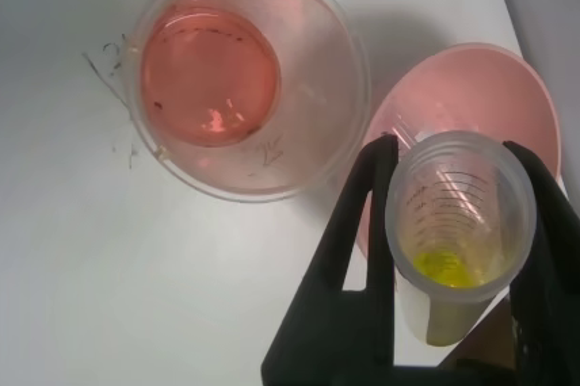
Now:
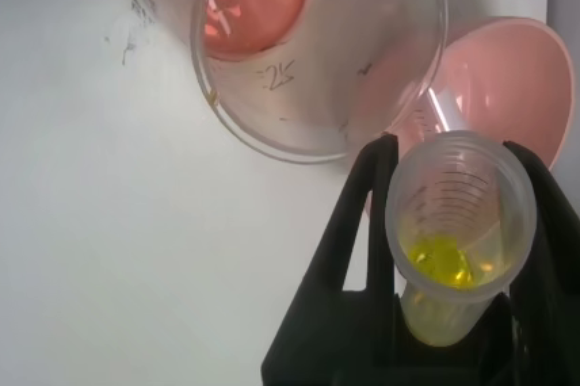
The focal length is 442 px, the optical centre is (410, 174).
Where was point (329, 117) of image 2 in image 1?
[327, 180]
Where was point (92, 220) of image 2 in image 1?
[126, 314]
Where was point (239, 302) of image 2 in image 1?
hidden
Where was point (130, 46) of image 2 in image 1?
[134, 152]
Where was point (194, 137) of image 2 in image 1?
[204, 222]
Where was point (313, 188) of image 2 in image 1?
hidden
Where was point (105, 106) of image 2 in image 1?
[121, 207]
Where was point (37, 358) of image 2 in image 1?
out of view
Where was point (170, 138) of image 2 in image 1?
[182, 227]
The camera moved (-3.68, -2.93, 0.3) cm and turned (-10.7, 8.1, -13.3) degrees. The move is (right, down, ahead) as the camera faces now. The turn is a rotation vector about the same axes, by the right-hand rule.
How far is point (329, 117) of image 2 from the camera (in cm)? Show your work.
Same point in image 1: (327, 180)
Lens distortion: small
Without the rotation = (327, 180) rotated by (10.7, -8.1, 13.3) degrees = (269, 68)
Parallax in x = 269 - 329 = -60 px
Pixels from centre = 269 - 410 = -141 px
Depth = (focal length * move right - pixels from centre * move ahead) / parallax = (442 * (-3.68) - (-141) * 0.3) / (-60) = (-1626.56 - (-42.3)) / (-60) = -1584.26 / (-60) = 26.4 cm
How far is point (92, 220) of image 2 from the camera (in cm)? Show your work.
Same point in image 1: (126, 314)
Lens distortion: small
Without the rotation = (126, 314) rotated by (10.7, -8.1, 13.3) degrees = (21, 157)
Parallax in x = 21 - 92 = -71 px
Pixels from centre = 21 - 410 = -389 px
Depth = (focal length * move right - pixels from centre * move ahead) / parallax = (442 * (-3.68) - (-389) * 0.3) / (-71) = (-1626.56 - (-116.7)) / (-71) = -1509.86 / (-71) = 21.3 cm
